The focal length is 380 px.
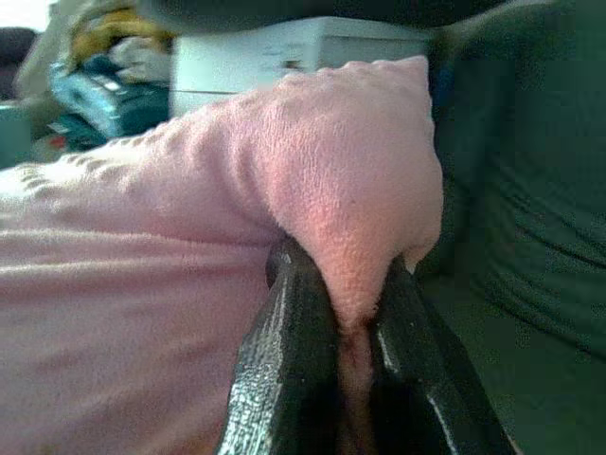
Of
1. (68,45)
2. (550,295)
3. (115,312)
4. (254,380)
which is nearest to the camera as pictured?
(254,380)

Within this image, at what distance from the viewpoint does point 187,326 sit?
98mm

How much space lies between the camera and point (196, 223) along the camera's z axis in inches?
4.50

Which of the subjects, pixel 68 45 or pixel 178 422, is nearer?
pixel 178 422

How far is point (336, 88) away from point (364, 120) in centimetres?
2.8

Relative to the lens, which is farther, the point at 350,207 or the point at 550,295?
the point at 550,295

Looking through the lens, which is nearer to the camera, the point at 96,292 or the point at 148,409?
the point at 148,409

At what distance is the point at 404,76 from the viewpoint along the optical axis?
6.49 inches

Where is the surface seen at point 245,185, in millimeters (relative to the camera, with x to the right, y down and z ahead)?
(-15, -11, 101)

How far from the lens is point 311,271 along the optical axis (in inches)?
2.83

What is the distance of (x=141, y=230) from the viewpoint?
122mm

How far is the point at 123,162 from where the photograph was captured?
0.135 meters

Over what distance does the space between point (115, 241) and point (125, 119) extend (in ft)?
2.629

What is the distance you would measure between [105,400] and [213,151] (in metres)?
0.067

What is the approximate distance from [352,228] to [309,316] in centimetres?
1.8

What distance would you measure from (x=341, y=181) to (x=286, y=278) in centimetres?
2.2

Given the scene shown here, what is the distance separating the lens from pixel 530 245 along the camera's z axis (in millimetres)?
658

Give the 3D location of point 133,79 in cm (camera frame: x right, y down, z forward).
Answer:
(-40.7, -35.3, 92.8)

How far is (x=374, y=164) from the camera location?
8.0cm

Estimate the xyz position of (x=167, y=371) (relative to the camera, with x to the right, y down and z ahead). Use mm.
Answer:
(-30, 32, 86)

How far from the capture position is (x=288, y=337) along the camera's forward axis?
0.202 feet

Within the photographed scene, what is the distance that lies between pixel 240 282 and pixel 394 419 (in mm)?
61

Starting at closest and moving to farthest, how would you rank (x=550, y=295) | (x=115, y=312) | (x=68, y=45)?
(x=115, y=312), (x=550, y=295), (x=68, y=45)
